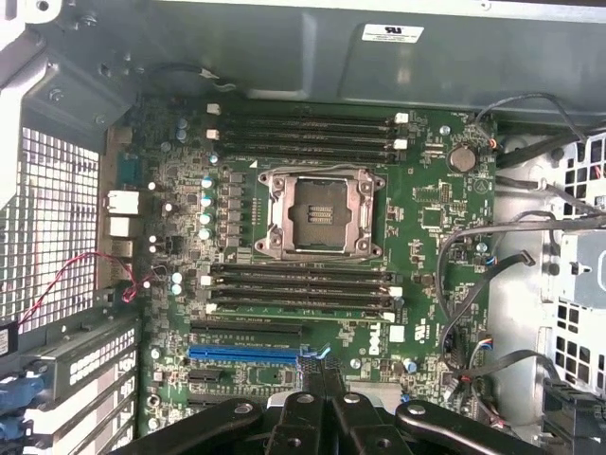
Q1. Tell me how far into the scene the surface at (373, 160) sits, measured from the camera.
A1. 30.5 cm.

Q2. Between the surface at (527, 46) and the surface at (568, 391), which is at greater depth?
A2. The surface at (568, 391).

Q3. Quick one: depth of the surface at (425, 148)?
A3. 30.8 cm.

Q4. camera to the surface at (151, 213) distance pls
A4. 30.8 cm.

